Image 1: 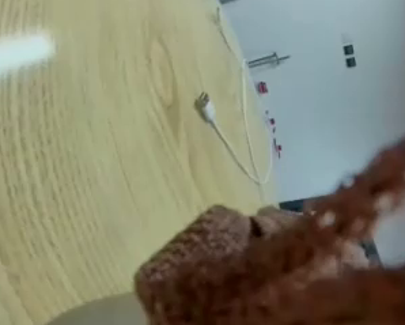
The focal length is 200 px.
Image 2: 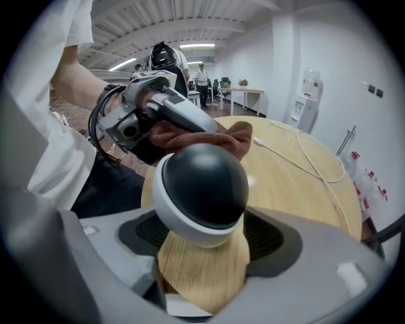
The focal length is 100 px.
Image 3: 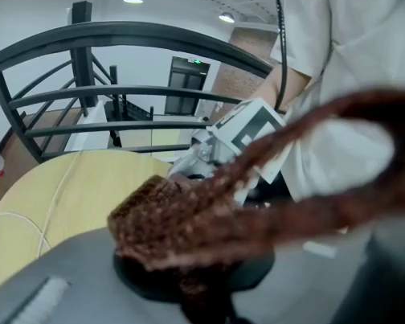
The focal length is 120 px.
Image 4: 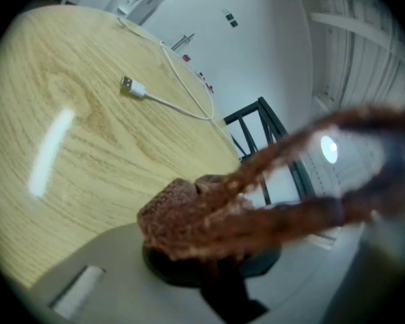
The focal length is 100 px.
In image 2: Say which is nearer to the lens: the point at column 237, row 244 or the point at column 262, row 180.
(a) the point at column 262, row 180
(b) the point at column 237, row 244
b
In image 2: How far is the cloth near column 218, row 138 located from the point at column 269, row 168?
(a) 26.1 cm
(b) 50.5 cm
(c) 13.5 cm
c
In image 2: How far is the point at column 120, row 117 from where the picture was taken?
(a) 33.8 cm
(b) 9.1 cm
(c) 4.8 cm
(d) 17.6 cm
b
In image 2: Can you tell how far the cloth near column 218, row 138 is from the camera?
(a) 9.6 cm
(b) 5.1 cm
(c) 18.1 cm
a
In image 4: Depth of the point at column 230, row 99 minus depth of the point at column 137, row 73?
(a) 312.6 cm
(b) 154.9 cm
b
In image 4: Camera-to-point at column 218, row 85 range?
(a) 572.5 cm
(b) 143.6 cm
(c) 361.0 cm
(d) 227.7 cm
b
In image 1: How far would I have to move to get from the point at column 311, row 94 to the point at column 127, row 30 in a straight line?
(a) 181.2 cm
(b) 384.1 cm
a
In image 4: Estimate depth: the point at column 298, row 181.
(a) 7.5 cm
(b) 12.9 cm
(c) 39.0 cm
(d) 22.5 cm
c
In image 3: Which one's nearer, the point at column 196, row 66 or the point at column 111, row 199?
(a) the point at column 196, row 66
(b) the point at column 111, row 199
b
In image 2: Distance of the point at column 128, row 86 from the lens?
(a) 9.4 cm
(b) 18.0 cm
a
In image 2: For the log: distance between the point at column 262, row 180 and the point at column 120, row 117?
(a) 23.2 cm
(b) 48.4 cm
a
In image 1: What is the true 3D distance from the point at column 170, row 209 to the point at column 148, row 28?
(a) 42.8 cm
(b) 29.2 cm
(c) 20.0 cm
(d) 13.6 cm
d
